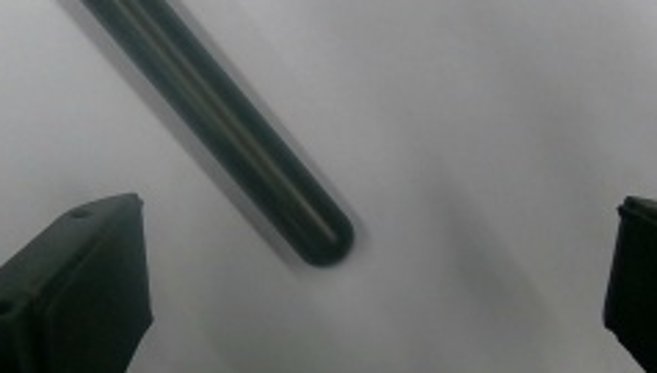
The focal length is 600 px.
What's the length of the vector from the white table sheet at <600, 40> to the makeup brush at <197, 98>? Reply in plain English. -> That's roughly 8 cm.
Tell me if the surface at <567, 299> is nearer to the camera than 9 cm. Answer yes or no. -> No
Between the surface at <567, 299> and the surface at <56, 26>, how far is it? Reply in plain English. -> Roughly 12 cm in a straight line.
What's the 3D distance the surface at <567, 332> to the surface at <266, 100>? Reply in plain English. -> Around 8 cm, point to point.
Quick check: how far is the surface at <244, 81> from the surface at <23, 280>? Reply in plain English. -> Somewhere around 6 cm.
I want to know how far the surface at <56, 26> is from the camera. Reply in plain English. -> Roughly 12 cm.
